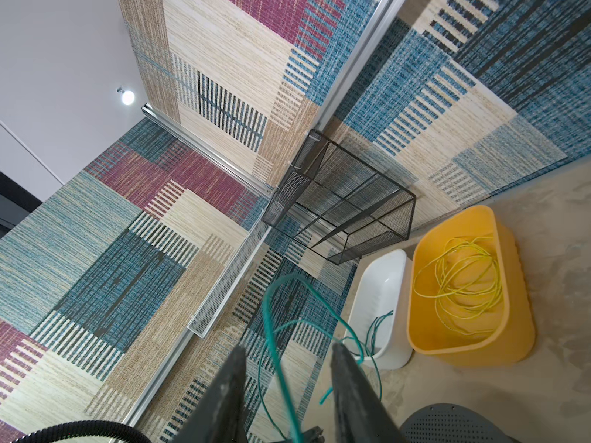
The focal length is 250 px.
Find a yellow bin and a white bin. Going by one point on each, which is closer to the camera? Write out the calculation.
Yellow bin: at (508, 345), depth ≈ 30.1 cm
White bin: at (385, 283), depth ≈ 66.6 cm
Comparison: 30.1 < 66.6
Answer: yellow bin
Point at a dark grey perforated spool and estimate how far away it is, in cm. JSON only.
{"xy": [444, 422], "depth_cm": 29.3}
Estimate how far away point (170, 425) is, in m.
0.66
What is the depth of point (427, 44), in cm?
41.0
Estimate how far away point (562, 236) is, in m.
0.35
